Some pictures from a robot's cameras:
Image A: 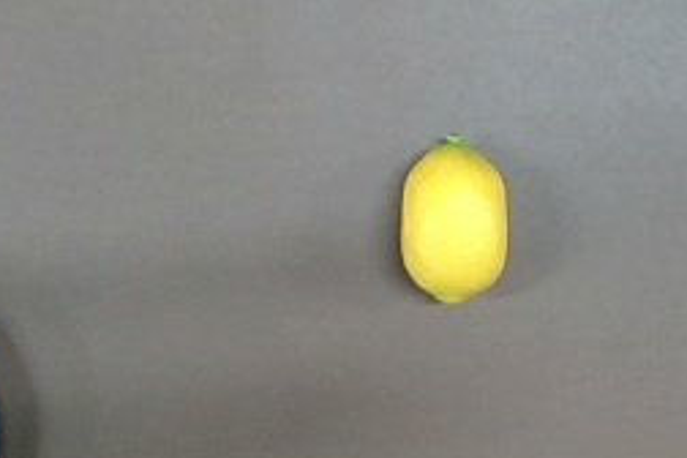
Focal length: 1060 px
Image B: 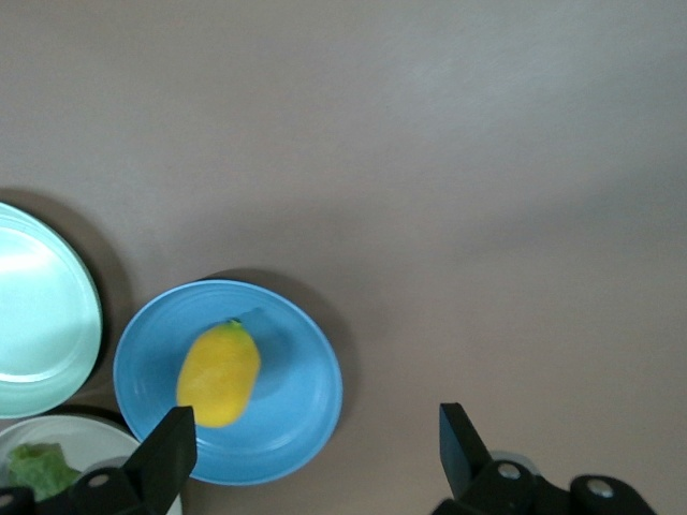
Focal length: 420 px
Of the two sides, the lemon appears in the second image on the left.
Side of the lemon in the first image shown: right.
